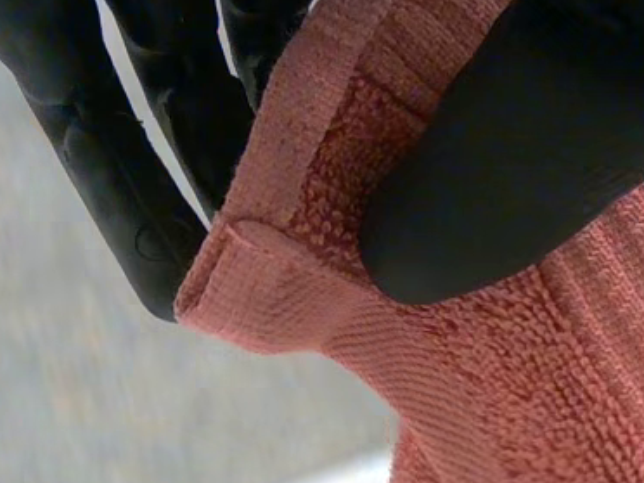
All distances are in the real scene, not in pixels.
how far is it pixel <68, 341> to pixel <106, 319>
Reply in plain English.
My estimate is 38 mm.
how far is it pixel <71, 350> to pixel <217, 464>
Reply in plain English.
My estimate is 166 mm.
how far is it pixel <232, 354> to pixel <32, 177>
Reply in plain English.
My estimate is 232 mm.
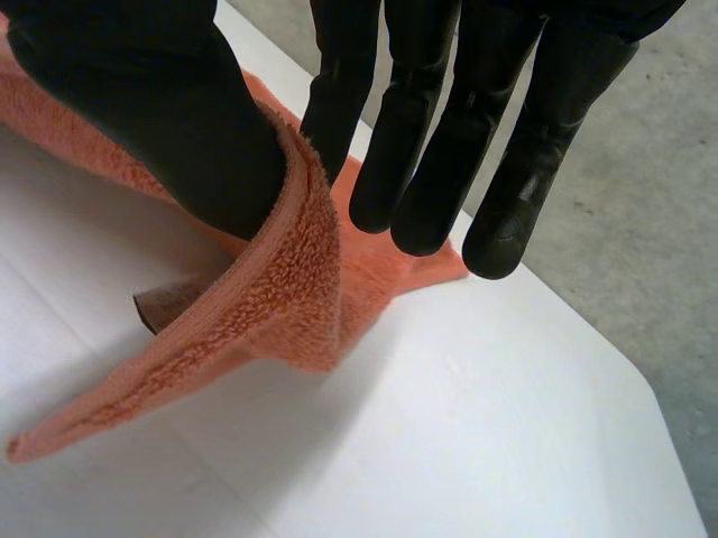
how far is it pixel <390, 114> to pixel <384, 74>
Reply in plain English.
My estimate is 540 mm.
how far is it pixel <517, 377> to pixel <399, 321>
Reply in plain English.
My estimate is 121 mm.
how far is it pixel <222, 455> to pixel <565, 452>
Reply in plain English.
My estimate is 266 mm.
